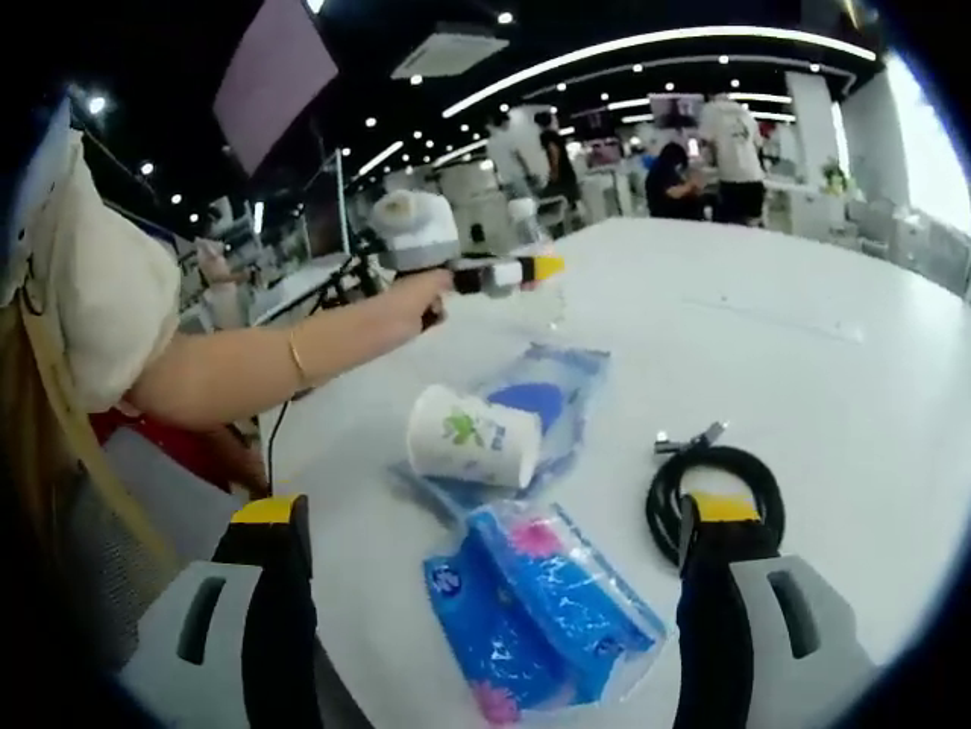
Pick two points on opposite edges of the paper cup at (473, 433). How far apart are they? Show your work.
Physical span ≈ 5.8 cm
Endpoints: (467, 480), (479, 397)
Apparent span = √((479 - 467)² + (480 - 397)²) = 84 px
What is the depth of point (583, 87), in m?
2.868
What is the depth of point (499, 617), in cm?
13.9
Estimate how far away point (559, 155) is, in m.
2.671
